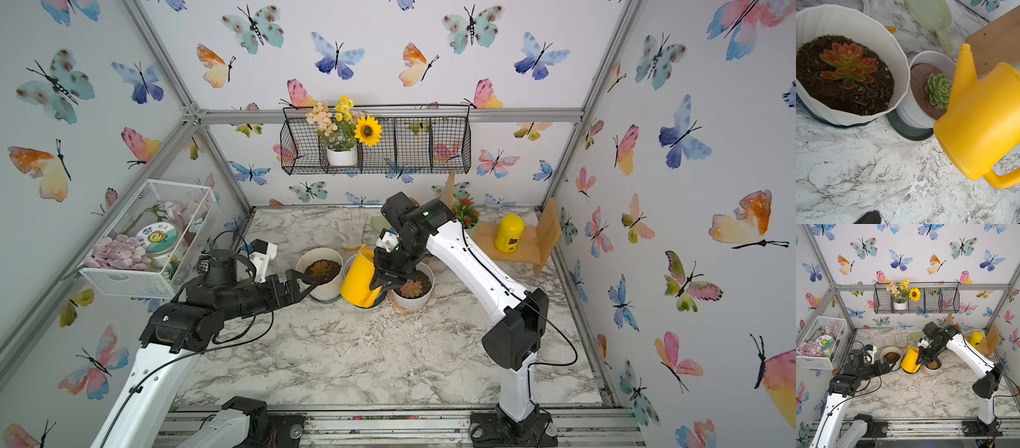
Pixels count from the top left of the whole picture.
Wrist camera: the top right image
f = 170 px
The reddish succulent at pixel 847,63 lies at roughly 25.8 cm from the camera.
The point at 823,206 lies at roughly 30.4 cm from the camera.
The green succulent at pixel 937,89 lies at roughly 31.2 cm from the camera.
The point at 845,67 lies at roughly 26.0 cm from the camera.
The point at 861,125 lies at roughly 34.8 cm from the camera.
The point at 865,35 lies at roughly 30.0 cm from the camera.
